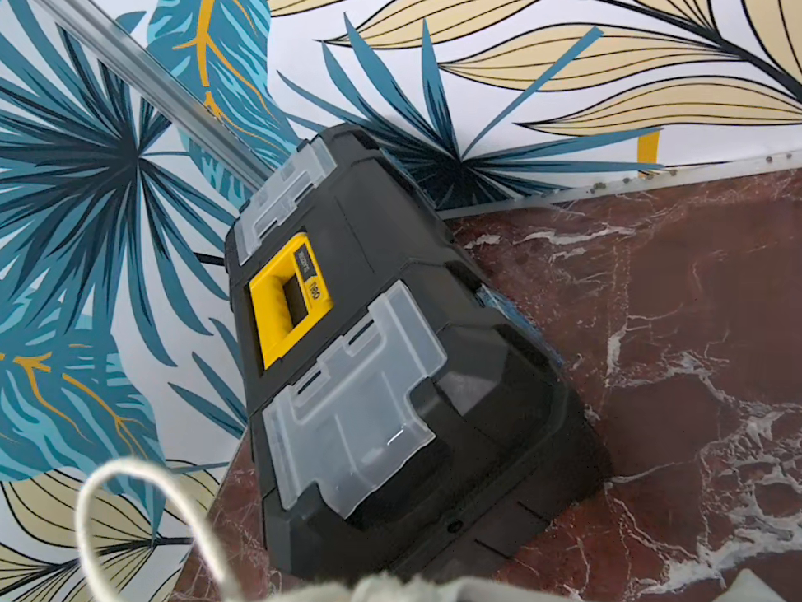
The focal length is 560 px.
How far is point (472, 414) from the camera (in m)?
0.306
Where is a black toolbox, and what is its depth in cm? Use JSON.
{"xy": [425, 439], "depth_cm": 30.8}
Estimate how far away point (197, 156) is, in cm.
75.3
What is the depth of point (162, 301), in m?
0.714
